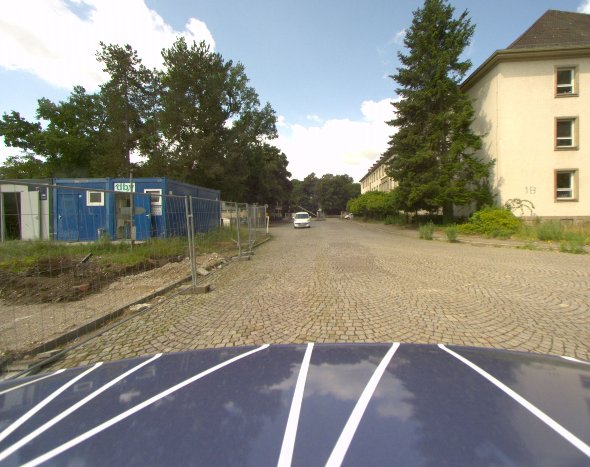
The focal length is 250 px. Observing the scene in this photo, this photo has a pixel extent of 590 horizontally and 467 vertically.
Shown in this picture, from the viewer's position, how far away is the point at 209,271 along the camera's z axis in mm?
7664

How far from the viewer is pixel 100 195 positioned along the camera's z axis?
1123cm

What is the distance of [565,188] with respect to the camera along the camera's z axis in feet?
58.2

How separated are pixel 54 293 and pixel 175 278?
2.36 meters

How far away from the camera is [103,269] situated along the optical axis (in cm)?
775

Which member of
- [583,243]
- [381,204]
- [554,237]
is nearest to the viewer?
[583,243]

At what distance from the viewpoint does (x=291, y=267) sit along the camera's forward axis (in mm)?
8121

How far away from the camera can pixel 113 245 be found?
32.6 ft

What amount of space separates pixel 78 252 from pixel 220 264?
4.67m

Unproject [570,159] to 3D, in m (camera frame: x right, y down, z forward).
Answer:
(18.54, -4.94, 15.47)

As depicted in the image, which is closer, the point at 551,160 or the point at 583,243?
the point at 583,243

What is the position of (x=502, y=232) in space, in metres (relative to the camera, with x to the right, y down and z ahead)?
(10.86, -0.03, 12.48)

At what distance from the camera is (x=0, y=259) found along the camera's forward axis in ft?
26.0

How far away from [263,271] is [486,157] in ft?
63.9

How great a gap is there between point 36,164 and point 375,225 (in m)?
59.7

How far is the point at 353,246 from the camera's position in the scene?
11904mm

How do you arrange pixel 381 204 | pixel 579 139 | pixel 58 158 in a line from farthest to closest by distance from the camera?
1. pixel 58 158
2. pixel 381 204
3. pixel 579 139

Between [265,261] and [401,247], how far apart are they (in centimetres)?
629

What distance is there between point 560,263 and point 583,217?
1425 centimetres

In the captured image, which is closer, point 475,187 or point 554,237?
point 554,237

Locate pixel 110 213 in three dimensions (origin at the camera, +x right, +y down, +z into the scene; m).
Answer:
(-7.72, -0.88, 11.22)

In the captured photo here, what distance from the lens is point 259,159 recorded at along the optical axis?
1889 inches

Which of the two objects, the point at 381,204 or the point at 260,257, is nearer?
the point at 260,257
